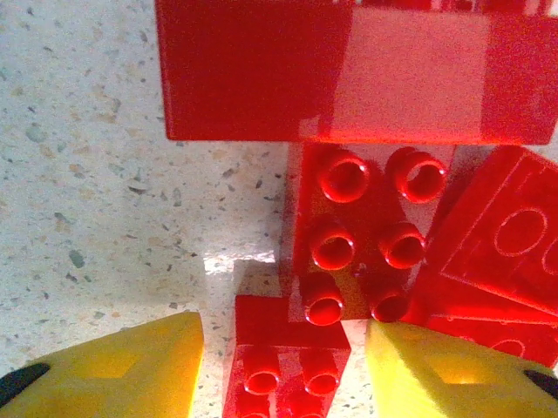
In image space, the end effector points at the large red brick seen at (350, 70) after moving up.
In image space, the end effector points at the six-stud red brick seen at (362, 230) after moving up.
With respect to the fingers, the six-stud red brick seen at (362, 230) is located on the right.
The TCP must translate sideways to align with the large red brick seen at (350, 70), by 0.4 in to the right.
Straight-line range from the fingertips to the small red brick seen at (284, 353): 0.5 in.
